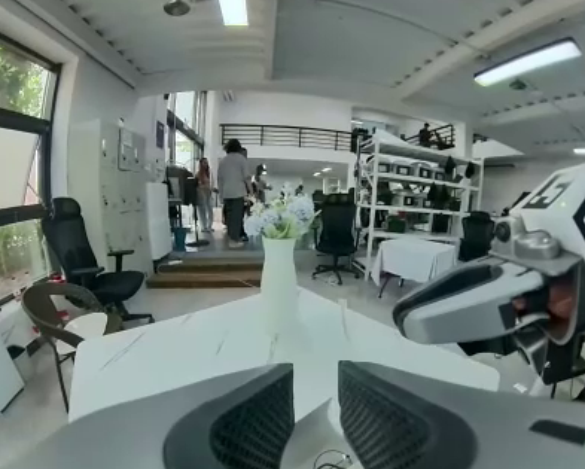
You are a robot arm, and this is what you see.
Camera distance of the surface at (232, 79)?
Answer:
about 2.83 m
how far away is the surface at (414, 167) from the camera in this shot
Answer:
about 3.01 m
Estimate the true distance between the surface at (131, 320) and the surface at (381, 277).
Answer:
about 2.62 m
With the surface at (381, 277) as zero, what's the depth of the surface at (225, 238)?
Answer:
about 1.80 m
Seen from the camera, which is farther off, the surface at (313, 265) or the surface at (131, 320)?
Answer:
the surface at (313, 265)
